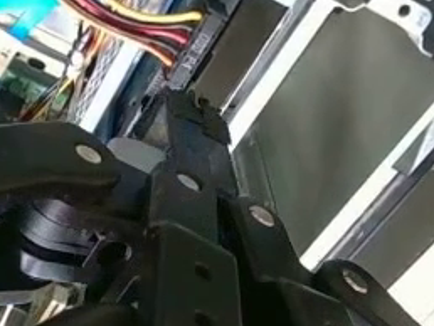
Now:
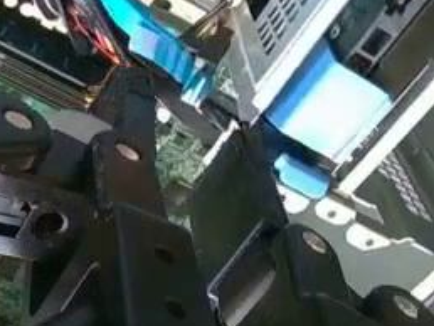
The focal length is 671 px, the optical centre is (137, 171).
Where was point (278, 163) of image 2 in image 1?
hidden
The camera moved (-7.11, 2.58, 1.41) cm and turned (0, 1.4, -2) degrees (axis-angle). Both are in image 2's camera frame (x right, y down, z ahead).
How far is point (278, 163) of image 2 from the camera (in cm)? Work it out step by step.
In image 1: hidden, so can't triangulate
Depth by eye: about 20.2 cm
